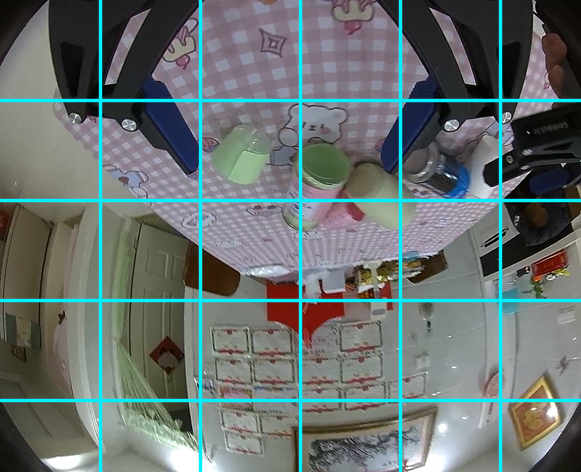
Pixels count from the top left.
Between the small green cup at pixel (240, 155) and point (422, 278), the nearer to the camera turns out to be the small green cup at pixel (240, 155).
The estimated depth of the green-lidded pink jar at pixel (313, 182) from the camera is 0.243 m.
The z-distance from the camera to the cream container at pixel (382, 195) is 0.274 m.
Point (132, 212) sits 1.776 m from the camera.
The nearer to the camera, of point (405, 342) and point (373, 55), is point (373, 55).
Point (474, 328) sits 1.046 m from the camera.
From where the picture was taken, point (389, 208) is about 0.290 m away.
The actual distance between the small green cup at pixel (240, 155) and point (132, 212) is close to 2.175 m.
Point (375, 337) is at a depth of 1.176 m.
